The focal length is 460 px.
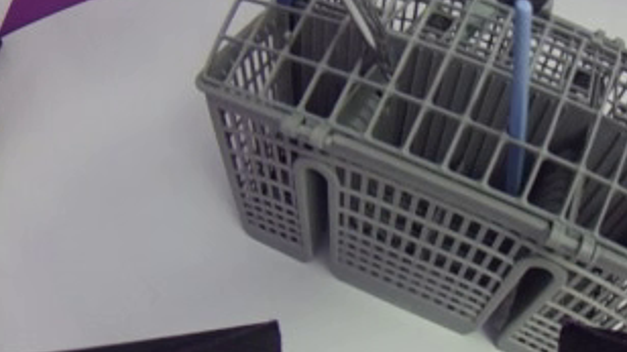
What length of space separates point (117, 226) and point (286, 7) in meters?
0.18

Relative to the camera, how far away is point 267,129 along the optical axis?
194 mm

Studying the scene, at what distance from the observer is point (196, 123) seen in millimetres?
343

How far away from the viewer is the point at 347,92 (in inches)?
7.18

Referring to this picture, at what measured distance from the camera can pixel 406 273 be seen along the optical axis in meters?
0.22

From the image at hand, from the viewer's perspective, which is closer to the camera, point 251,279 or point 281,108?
point 281,108

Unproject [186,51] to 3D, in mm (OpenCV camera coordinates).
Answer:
(-119, -111, 400)

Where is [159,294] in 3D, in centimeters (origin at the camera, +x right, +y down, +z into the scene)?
(-9.3, 6.6, 25.8)

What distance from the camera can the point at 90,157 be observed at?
0.33 m

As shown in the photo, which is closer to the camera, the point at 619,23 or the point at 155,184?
the point at 155,184

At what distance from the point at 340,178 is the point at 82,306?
18.6 cm

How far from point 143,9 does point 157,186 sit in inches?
9.90

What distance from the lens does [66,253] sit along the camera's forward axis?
0.28m

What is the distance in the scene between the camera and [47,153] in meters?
0.33

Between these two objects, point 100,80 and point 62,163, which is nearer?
point 62,163

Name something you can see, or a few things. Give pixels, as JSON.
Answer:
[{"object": "grey wire cutlery basket", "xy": [406, 220]}]

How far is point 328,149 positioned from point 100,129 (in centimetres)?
24.9

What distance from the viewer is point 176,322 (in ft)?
0.81
